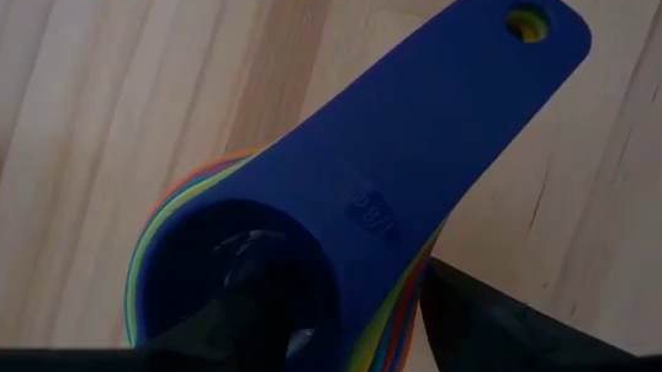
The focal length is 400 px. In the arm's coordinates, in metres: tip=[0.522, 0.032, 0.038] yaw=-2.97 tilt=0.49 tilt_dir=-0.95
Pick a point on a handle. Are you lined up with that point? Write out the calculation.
Handle: pixel (423, 217)
Where the gripper would land: (363, 278)
Offset right in the picture ≈ 0.017 m
Offset up in the picture ≈ 0.014 m
Picture right, in the arm's axes = (cos(yaw), sin(yaw)) = (cos(-2.97), sin(-2.97)) = (-0.985, -0.171)
Picture up, in the arm's axes = (-sin(yaw), cos(yaw)) = (0.171, -0.985)
Move = offset right × picture right + offset up × picture up = 0.017 × (-0.985, -0.171) + 0.014 × (0.171, -0.985) = (-0.014, -0.017) m
Goal = tip + move = (0.522, 0.032) + (-0.014, -0.017) = (0.508, 0.015) m
Distance to move = √((-0.014)² + (-0.017)²) = 0.022 m
Lined up (within 0.02 m)? 0.022 ≥ 0.02, so no
